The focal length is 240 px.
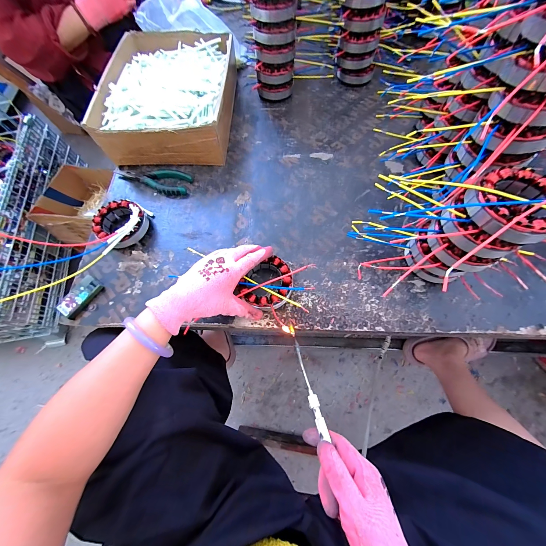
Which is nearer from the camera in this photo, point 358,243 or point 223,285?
point 223,285

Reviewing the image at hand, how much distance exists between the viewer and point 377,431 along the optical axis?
755 millimetres

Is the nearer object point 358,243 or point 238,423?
point 358,243

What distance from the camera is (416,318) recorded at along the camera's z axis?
353mm

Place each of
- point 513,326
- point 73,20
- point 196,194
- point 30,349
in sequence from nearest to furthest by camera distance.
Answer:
point 513,326
point 196,194
point 73,20
point 30,349

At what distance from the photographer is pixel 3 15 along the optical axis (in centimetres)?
52.9

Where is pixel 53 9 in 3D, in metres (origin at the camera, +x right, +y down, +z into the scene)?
(-0.520, -0.625, 0.561)

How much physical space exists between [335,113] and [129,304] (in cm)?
58.7

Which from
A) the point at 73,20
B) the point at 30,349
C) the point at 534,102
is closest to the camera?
the point at 534,102

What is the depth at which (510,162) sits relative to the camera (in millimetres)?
311

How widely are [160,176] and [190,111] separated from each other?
0.436 ft

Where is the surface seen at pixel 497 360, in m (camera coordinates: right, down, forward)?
(0.757, 0.295, 0.796)

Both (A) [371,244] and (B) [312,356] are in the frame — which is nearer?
(A) [371,244]

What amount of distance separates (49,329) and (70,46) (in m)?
0.859

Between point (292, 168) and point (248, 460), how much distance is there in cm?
53.3

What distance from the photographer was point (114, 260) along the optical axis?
16.07 inches

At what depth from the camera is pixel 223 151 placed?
0.477 m

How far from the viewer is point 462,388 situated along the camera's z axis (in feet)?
1.686

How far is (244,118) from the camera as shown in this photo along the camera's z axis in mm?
546

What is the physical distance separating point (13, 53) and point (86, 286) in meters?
0.683

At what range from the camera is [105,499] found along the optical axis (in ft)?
0.863

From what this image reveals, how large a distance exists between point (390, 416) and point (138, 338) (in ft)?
2.758

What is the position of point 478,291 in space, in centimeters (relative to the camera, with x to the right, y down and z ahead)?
(31.9, 2.8, 36.6)
